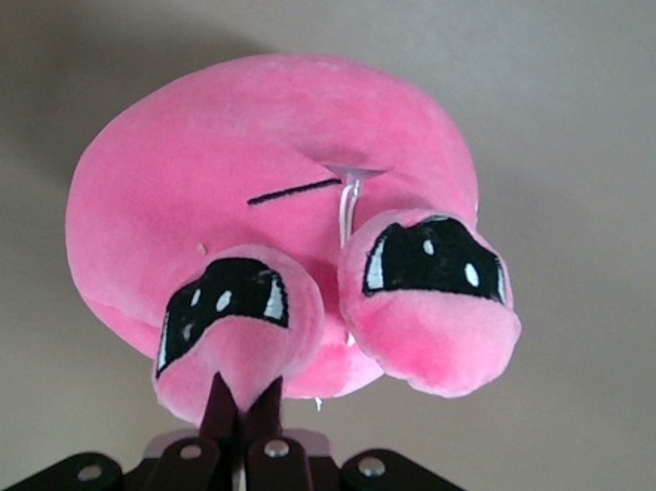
Q: In the real world, how wide is the toy? Roughly is fine.
A: 159 millimetres
Q: How far into the scene is the toy, counting from the camera? Roughly is fine.
A: 195 millimetres
